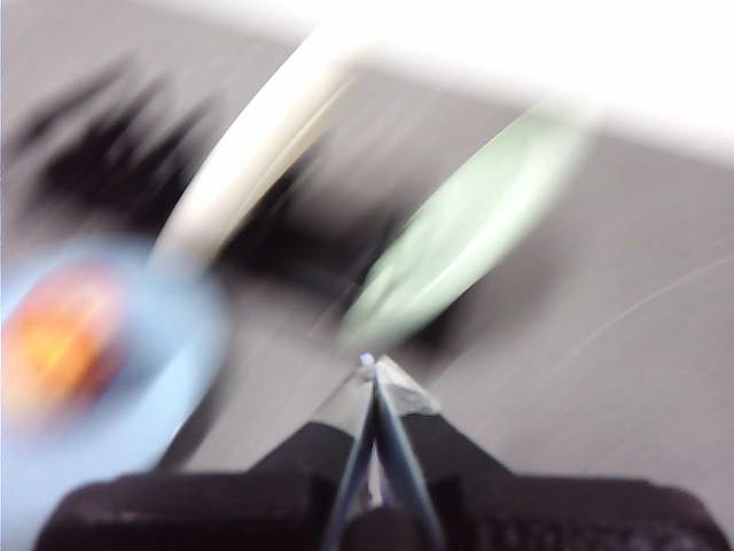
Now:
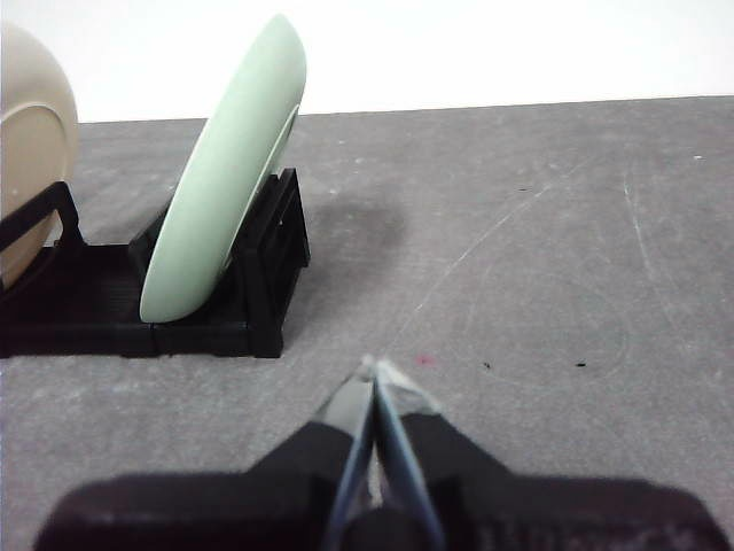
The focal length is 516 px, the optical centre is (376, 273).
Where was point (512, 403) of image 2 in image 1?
hidden
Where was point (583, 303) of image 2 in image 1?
[702, 413]
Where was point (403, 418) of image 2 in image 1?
on the gripper
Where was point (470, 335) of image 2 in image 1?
[599, 410]
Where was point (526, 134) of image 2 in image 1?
[699, 192]
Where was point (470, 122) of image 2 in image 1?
[647, 154]
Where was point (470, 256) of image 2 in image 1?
[614, 325]
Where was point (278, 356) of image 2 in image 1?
[440, 371]
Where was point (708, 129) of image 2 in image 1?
out of view
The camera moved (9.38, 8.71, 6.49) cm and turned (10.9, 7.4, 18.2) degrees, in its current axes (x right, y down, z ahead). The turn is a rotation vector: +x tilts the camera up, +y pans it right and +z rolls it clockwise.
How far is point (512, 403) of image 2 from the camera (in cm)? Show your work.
Match in image 1: hidden, so can't triangulate
Depth ≈ 27.7 cm
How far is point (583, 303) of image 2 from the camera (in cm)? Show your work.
Match in image 1: (702, 413)
Lens distortion: small
Corrected for the turn = (702, 413) rotated by (-10.9, -7.4, -18.2) degrees = (670, 409)
Disparity in y = 409 - 303 = 106 px
Pixels from centre = 409 - 273 = 136 px
Depth = (focal length × move down - pixels from centre × move ahead) / disparity = (516 × 8.71 - 136 × 6.49) / 106 = (4494.36 - 882.64) / 106 = 3611.72 / 106 = 34.1 cm
